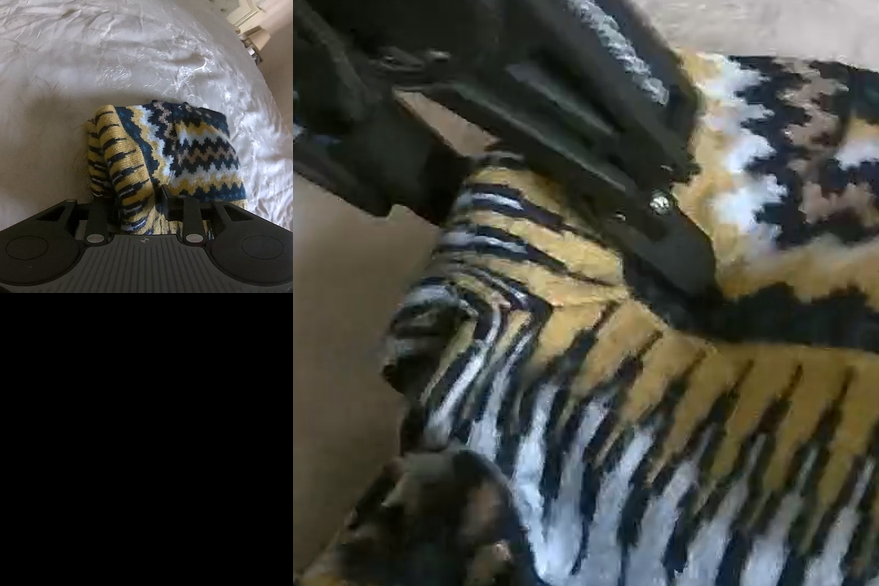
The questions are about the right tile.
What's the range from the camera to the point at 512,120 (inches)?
It's about 6.1 inches away.
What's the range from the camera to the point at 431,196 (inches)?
It's about 8.2 inches away.
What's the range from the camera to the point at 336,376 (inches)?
It's about 9.0 inches away.
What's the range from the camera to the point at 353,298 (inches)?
It's about 9.6 inches away.
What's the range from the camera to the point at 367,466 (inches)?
It's about 8.2 inches away.
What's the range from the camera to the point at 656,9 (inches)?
It's about 13.3 inches away.
